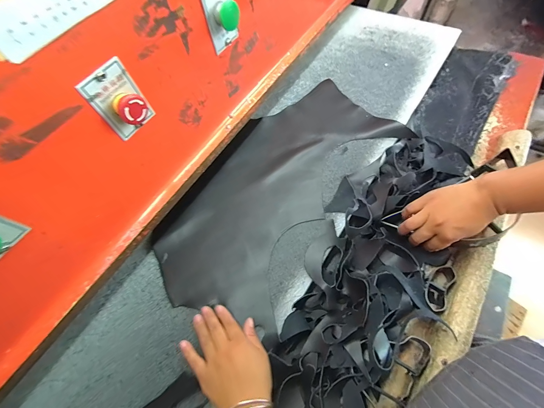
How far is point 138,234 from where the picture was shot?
0.44 metres

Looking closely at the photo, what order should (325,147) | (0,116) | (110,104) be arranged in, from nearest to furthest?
(0,116) → (110,104) → (325,147)

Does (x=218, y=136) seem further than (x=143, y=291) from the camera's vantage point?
Yes

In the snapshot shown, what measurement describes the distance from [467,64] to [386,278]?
0.63m

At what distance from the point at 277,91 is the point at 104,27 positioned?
438 mm

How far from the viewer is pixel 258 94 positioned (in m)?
0.56

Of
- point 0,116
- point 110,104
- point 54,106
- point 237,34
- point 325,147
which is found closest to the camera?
point 0,116

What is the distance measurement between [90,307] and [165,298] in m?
0.14

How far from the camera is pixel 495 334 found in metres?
1.12

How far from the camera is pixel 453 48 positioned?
696 mm

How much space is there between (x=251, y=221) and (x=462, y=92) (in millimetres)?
617

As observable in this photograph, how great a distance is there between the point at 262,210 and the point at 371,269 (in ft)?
0.75

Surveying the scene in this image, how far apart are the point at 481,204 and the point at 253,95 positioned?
45.5 centimetres

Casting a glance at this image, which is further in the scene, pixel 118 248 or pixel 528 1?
pixel 528 1

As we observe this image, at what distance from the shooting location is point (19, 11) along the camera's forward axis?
221 millimetres

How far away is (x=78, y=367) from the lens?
15.84 inches

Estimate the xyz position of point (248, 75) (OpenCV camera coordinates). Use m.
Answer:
(-0.048, -0.262, 0.522)

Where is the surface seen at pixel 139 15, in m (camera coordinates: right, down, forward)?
(-0.158, -0.223, 0.303)

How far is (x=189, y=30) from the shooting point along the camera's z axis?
366 mm

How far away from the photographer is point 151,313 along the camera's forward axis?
42.9 centimetres

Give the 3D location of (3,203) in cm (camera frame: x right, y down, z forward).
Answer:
(-30.2, -0.1, 28.7)

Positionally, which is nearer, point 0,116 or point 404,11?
point 0,116

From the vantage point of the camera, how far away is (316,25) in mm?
640
